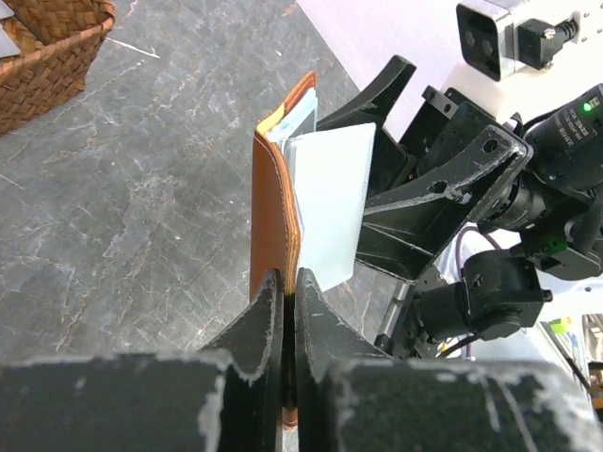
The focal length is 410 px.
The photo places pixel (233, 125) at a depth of 42.6 centimetres.
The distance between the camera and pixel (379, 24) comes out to 64.6 centimetres.
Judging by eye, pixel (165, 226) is 32.3 centimetres from the camera.
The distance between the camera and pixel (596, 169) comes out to 26.3 centimetres.
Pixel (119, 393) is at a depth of 3.2 centimetres.
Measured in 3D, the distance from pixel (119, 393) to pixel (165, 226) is 30.7 centimetres.
